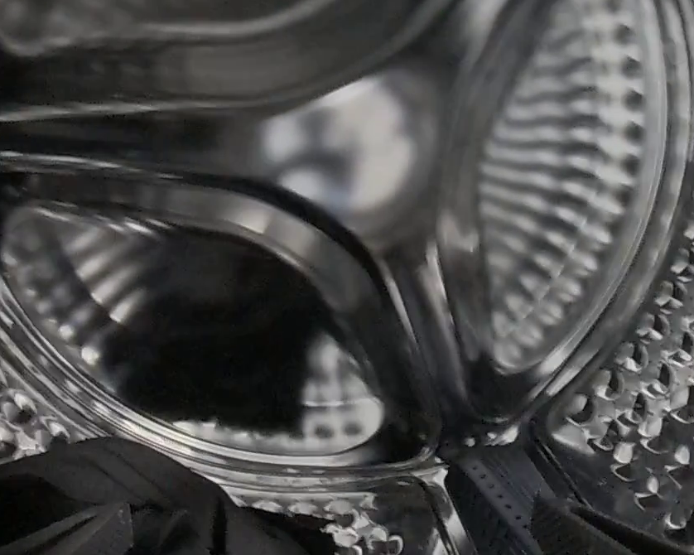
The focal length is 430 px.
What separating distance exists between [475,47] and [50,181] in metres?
0.24

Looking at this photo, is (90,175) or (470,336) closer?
(90,175)

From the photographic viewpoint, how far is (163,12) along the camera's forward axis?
0.607 ft

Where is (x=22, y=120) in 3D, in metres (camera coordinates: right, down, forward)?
(-0.173, -0.087, 0.189)

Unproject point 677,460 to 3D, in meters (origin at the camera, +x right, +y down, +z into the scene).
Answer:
(0.209, 0.112, 0.219)

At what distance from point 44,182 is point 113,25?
9.4cm

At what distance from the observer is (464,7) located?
20.3 cm

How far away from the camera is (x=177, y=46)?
0.19 m

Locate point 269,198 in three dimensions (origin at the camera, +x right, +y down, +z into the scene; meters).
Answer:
(-0.040, -0.041, 0.217)

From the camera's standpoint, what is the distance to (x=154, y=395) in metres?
0.28

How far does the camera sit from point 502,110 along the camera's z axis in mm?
236

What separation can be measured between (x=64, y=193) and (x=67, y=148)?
0.085 ft

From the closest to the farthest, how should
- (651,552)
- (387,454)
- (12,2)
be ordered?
(651,552)
(12,2)
(387,454)

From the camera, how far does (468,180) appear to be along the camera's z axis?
0.24m

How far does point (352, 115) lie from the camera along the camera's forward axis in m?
0.21

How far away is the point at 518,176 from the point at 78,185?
10.20 inches

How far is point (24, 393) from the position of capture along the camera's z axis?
9.08 inches

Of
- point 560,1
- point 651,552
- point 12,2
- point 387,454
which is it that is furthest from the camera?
point 387,454

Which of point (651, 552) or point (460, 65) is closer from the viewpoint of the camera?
point (651, 552)

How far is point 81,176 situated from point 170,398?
0.16 metres

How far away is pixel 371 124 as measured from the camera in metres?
0.21

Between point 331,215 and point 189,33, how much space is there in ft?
0.39

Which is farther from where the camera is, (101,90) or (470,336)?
(470,336)
